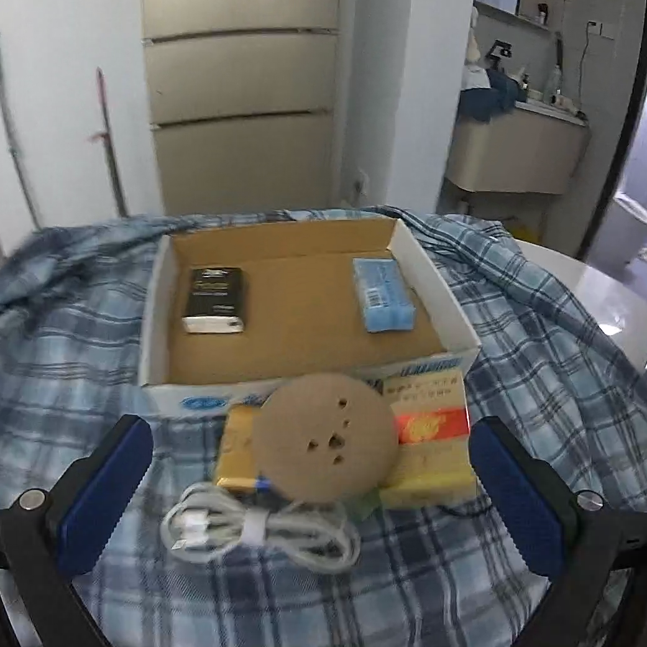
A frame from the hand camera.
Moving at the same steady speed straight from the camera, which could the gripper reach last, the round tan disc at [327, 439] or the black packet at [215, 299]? the black packet
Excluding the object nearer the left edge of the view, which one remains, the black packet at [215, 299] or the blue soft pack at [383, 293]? the blue soft pack
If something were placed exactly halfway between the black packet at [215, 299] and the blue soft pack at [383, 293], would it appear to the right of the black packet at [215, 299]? yes
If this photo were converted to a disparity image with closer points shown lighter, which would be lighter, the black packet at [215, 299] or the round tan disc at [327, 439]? the round tan disc
